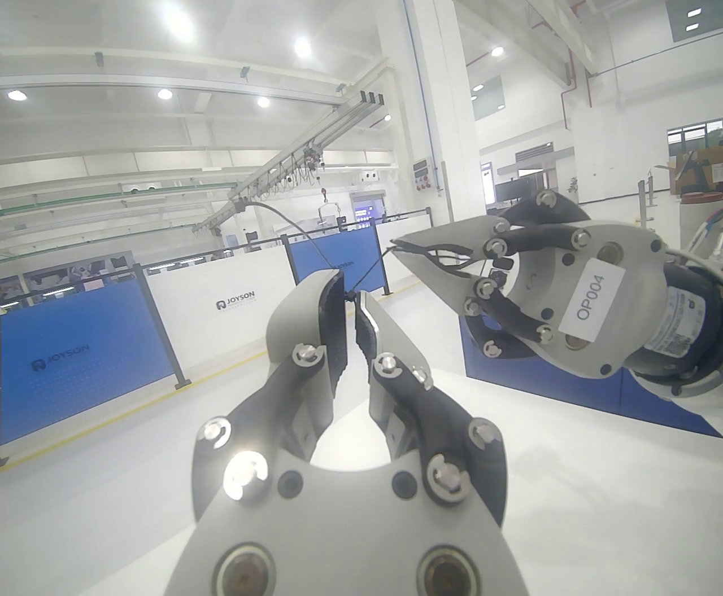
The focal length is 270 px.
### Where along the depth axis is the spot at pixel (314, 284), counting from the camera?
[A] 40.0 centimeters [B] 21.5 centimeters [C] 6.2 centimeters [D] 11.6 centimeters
[D] 11.6 centimeters

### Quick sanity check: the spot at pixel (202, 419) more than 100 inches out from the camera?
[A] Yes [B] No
[B] No

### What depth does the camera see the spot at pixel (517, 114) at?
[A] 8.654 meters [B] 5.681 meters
[B] 5.681 meters

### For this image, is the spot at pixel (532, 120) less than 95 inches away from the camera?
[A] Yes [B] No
[B] No

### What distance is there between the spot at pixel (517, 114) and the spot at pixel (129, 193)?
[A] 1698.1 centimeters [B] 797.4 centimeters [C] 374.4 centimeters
[B] 797.4 centimeters

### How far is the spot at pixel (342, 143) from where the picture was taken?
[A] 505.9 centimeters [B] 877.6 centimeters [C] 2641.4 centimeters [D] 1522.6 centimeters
[A] 505.9 centimeters

